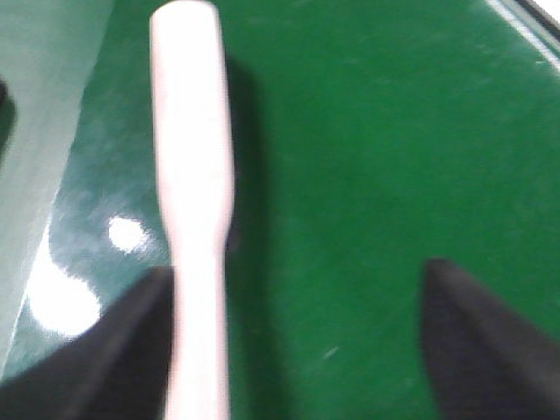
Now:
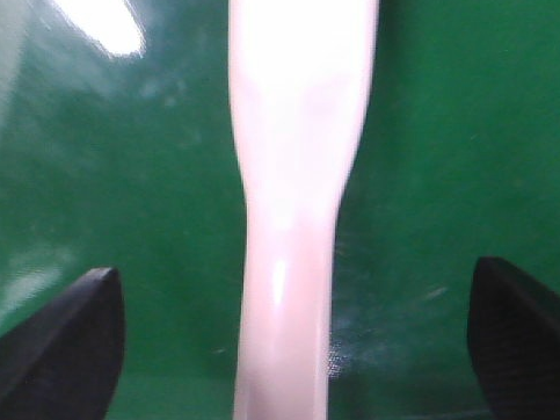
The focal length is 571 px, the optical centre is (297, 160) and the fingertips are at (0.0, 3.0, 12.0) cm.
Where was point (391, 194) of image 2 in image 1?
[283, 283]
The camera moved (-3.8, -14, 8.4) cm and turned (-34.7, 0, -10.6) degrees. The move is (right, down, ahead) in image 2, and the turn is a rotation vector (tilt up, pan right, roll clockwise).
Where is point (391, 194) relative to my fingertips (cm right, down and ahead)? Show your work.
In image 1: (283, 283)
Lens distortion: small
With the camera's turn undone = (283, 283) rotated by (34.7, 0, 10.6) degrees = (293, -80)
Disparity in y = -80 - 194 = -274 px
Pixels from centre = -80 - 160 = -240 px
Depth = (focal length × move down - pixels from centre × move ahead) / disparity = (571 × (-14) - (-240) × 8.4) / (-274) = (-7994 - (-2016)) / (-274) = -5978 / (-274) = 21.8 cm
Right of the camera = (x - centre x) × depth / focal length = (391 - 297) × 21.8 / 571 = 3.6 cm
Down from the camera = (y - centre y) × depth / focal length = (194 - 160) × 21.8 / 571 = 1.3 cm
From the fingertips = (right, down, depth) - fingertips = (3.6, 1.3, 21.8) - (0.0, 3.0, 12.0) = (3.6, -1.7, 9.8) cm
Would the fingertips close on that exact spot? no
